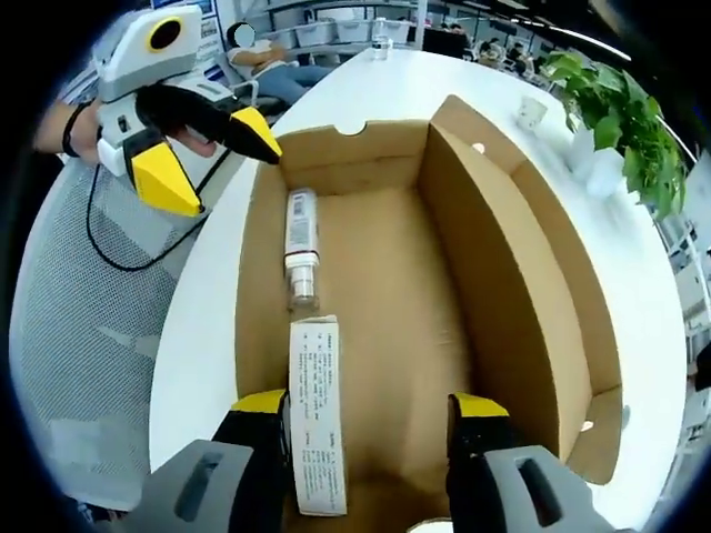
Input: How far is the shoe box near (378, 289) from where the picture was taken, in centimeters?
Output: The shoe box near (378, 289) sits about 20.1 cm away.
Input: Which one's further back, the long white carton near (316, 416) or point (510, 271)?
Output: Point (510, 271), it's more distant.
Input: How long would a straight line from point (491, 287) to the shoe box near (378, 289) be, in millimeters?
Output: Around 94 mm, point to point.
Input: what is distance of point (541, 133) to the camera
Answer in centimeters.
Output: Looks like 37.5 cm.
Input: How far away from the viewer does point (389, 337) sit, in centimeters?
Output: Approximately 18.5 cm.
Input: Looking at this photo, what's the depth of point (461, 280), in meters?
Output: Point (461, 280) sits about 0.186 m away.
